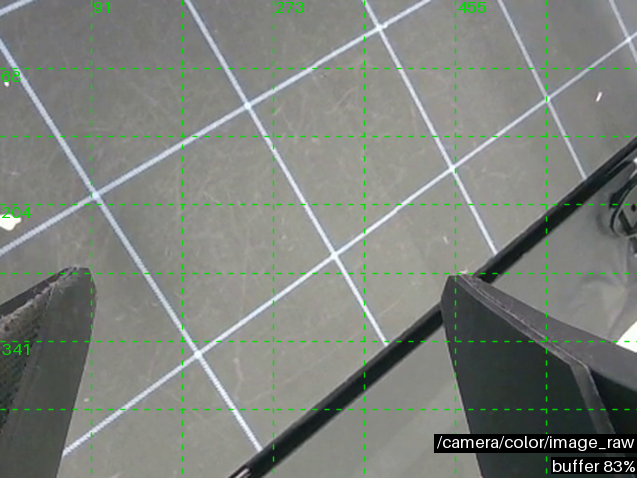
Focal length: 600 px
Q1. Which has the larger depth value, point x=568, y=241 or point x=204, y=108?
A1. point x=568, y=241

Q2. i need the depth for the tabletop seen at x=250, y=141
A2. about 36.1cm

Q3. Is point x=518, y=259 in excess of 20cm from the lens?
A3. yep

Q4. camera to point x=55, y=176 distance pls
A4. about 31.5cm

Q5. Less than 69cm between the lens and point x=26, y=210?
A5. yep

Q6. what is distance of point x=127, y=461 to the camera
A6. about 33.5cm

